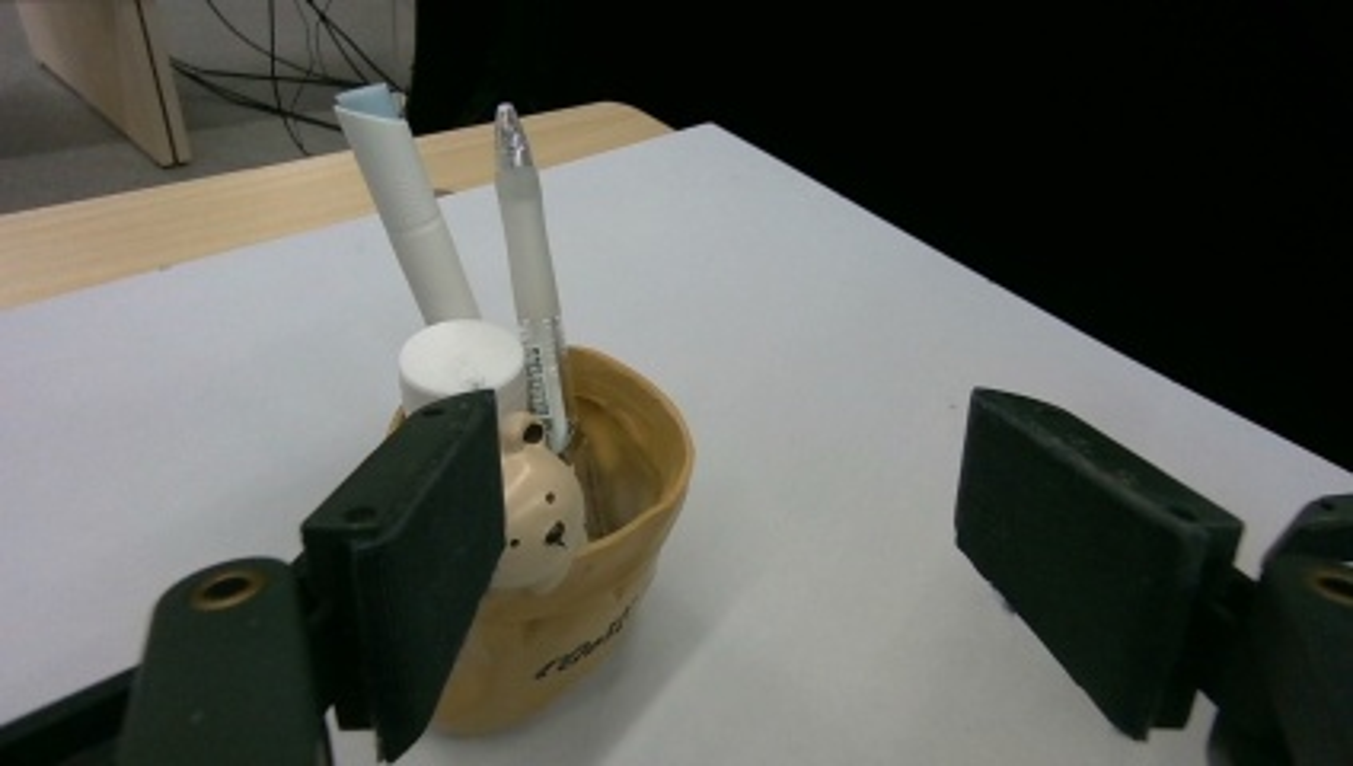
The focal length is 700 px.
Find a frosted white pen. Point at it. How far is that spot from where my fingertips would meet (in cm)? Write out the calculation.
Where the fingertips would meet: pixel (735, 429), depth ≈ 11.4 cm
Frosted white pen: pixel (378, 132), depth ≈ 14.1 cm
Forward = object depth - fingertip depth = 14.1 - 11.4 = 2.7 cm
Right of the fingertips ≈ -7.1 cm
Down from the fingertips ≈ -5.9 cm
Distance = √(forward² + right² + down²) = √(2.7² + (-7.1)² + (-5.9)²) = 9.6 cm
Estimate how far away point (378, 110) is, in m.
0.14
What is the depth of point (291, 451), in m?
0.24
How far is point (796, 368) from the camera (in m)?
0.35
